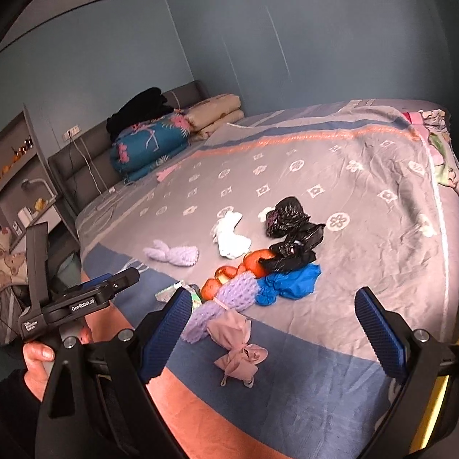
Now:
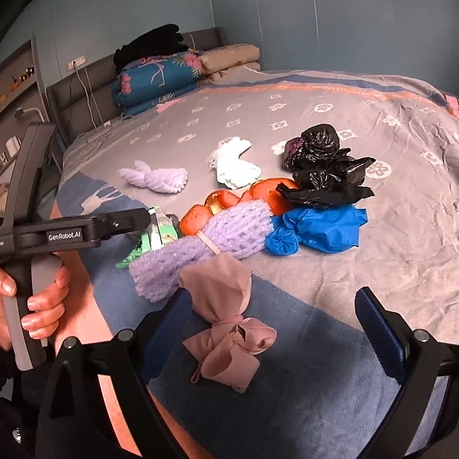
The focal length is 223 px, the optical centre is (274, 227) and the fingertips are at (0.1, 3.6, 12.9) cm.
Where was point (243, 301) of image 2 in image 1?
[246, 335]
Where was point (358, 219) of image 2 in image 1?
[313, 273]
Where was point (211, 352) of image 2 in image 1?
[229, 364]
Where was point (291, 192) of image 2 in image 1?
[267, 262]
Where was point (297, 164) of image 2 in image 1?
[275, 232]
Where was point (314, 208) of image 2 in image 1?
[282, 273]
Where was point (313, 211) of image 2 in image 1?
[281, 275]
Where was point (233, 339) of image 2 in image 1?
[241, 356]
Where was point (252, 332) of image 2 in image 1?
[252, 351]
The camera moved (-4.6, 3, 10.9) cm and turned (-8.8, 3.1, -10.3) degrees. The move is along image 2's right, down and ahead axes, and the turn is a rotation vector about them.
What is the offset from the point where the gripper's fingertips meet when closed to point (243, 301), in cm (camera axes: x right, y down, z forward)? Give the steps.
In image 1: (246, 335)
Lens distortion: too large to triangulate
Estimated depth ≈ 13.9 cm
Right of the camera ≈ -2.1 cm
Down from the camera ≈ 4.8 cm
Offset = (right, down, depth) - fingertips = (-2.1, 4.8, 13.9) - (0.1, 3.6, 12.9) = (-2.2, 1.2, 1.0) cm
Would the fingertips close on that exact spot? maybe
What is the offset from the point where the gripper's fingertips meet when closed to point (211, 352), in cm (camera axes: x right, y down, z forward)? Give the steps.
In image 1: (229, 364)
Lens distortion: too large to triangulate
Estimated depth ≈ 10.9 cm
Right of the camera ≈ -3.6 cm
Down from the camera ≈ 7.1 cm
Offset = (right, down, depth) - fingertips = (-3.6, 7.1, 10.9) - (0.1, 3.6, 12.9) = (-3.7, 3.5, -2.0) cm
Would the fingertips close on that exact spot? no
